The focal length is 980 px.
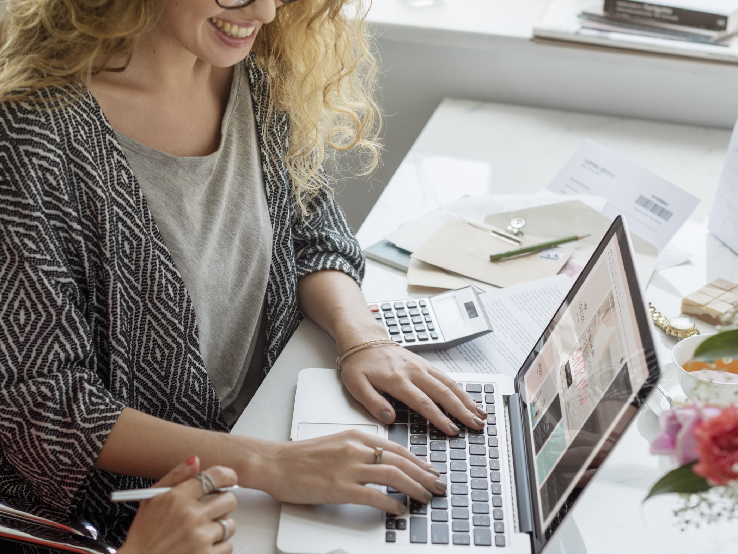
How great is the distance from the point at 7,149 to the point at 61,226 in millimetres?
102

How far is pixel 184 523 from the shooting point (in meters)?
0.90

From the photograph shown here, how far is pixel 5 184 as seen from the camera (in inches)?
41.8

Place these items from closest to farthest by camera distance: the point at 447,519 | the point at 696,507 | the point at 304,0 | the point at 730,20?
the point at 696,507
the point at 447,519
the point at 304,0
the point at 730,20

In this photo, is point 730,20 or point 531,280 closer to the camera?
point 531,280

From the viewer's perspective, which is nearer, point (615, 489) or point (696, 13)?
point (615, 489)

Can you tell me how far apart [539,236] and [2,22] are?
0.84 metres

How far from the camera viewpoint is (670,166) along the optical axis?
1.81 m

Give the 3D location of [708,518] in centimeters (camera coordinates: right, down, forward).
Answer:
(26, 19, 76)

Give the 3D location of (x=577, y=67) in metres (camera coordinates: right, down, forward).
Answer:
(0.42, -0.43, 2.02)

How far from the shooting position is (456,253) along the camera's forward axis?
150 centimetres

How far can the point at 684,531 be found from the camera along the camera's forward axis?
0.90 meters

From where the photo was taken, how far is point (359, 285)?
4.65ft

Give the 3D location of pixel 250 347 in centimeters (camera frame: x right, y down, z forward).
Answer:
(-17, 10, 139)

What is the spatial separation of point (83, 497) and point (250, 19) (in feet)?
2.04

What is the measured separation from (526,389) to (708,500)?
41 centimetres

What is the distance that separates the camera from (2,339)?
104 cm

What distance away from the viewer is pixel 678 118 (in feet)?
6.60

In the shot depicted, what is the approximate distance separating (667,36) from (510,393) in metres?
1.08

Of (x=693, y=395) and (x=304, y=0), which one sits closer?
(x=693, y=395)

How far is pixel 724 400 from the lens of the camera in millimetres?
917

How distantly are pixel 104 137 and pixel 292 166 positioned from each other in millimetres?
342

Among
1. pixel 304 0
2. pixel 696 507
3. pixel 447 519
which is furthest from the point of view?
pixel 304 0
